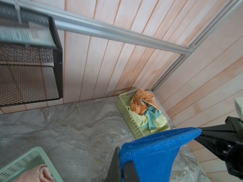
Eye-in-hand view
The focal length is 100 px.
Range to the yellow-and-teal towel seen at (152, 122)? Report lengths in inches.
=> 24.1 inches.
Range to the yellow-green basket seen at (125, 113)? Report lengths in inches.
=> 22.2 inches.
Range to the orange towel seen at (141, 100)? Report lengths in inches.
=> 25.0 inches.
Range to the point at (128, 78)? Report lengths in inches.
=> 24.7 inches.
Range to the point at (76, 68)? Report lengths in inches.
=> 15.8 inches.
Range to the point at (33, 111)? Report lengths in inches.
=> 17.0 inches.
